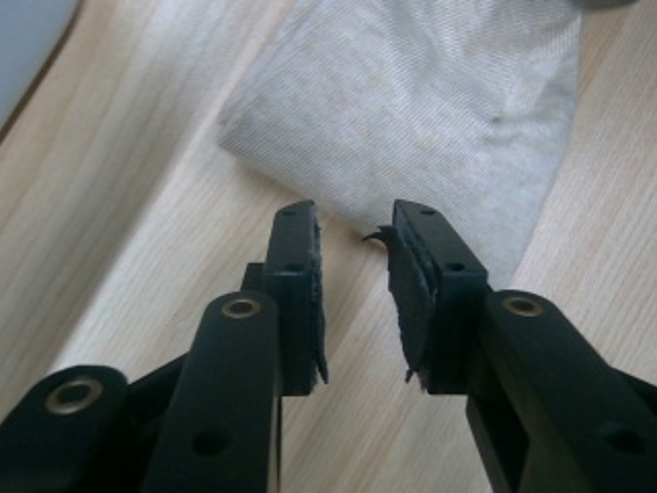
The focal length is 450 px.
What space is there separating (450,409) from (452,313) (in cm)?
6.5

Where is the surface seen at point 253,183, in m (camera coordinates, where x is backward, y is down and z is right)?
(-0.130, -0.018, -0.022)

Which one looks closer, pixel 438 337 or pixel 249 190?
pixel 438 337

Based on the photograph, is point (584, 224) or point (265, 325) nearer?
point (265, 325)

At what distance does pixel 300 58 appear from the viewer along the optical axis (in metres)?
0.103

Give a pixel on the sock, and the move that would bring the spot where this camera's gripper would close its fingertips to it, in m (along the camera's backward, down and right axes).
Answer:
(421,114), offset (-0.001, -0.035, 0.015)

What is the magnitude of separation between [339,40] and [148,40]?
0.208 ft

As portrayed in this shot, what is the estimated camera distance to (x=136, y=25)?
0.131m

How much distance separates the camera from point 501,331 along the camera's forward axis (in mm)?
67

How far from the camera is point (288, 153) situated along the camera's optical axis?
4.29 inches

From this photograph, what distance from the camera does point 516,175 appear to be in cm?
12.0

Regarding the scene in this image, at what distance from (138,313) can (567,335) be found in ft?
0.350

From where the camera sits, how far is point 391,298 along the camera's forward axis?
13.1 centimetres

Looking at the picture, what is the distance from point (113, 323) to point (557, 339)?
4.35 inches

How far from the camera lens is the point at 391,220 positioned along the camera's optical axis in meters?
0.106

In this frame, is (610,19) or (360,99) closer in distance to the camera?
(360,99)

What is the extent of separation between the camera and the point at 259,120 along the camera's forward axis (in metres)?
0.105

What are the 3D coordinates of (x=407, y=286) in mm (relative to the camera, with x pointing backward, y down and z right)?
(-91, 8, 16)
